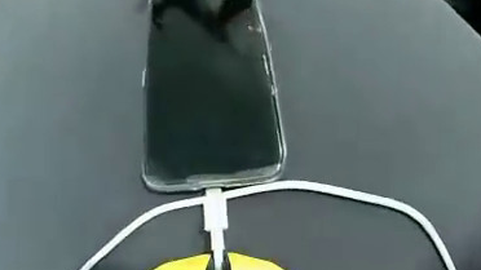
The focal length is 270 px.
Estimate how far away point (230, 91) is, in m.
0.147
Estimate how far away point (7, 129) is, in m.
0.185
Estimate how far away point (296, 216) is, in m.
0.125
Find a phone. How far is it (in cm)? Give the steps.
Position in the image: (212, 107)
Edge pixels: (144, 85), (272, 67)
Size in pixels = sqrt((272 - 144)**2 + (85 - 67)**2) = 129 px
Actual size ~ 7.6 cm
Depth = focal length * actual size / size in pixels = 270 * 7.6 / 129 = 15.9 cm
